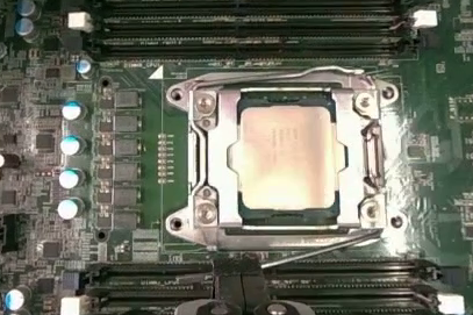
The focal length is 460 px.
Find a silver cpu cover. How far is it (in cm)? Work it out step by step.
Position in the image: (271, 156)
Edges: (188, 158), (382, 158)
Apparent span = 382 - 188 = 194 px
Actual span ≈ 8.2 cm
Distance from the camera = focal length * actual span / apparent span = 460 * 8.2 / 194 = 19.4 cm
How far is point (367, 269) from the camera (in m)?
0.191
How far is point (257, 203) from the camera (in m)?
0.190
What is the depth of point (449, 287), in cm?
18.0
